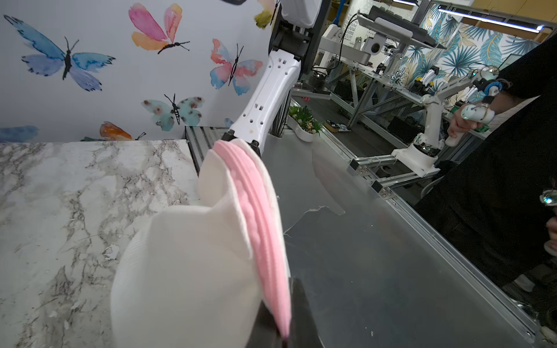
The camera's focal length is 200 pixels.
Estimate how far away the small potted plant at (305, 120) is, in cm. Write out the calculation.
Real span ≈ 9.1 cm
Edge pixels: (294, 130), (312, 115)
Apparent span = sqrt((312 - 294)^2 + (130 - 115)^2) = 23 px
Depth = focal length * real span / apparent span = 200 * 9.1 / 23 = 79.1 cm
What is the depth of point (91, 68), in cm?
42.6
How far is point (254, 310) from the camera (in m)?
0.08
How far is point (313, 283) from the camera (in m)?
0.36
